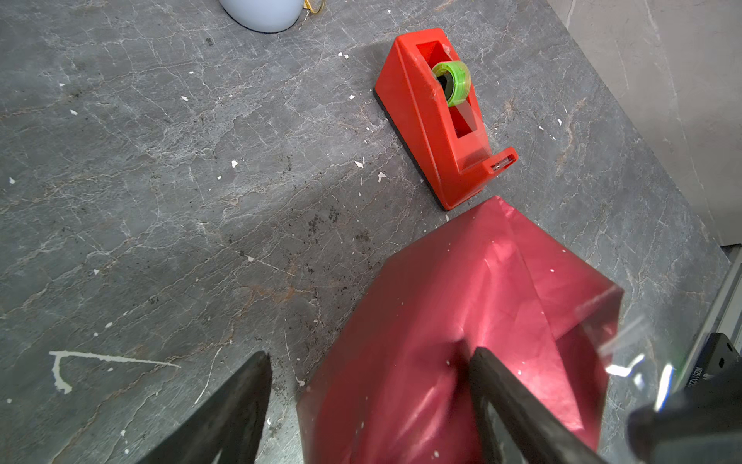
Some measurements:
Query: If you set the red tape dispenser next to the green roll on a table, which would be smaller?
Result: The green roll
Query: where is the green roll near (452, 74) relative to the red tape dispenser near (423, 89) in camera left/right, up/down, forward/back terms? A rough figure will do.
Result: Right 25 millimeters, up 11 millimeters, back 4 millimeters
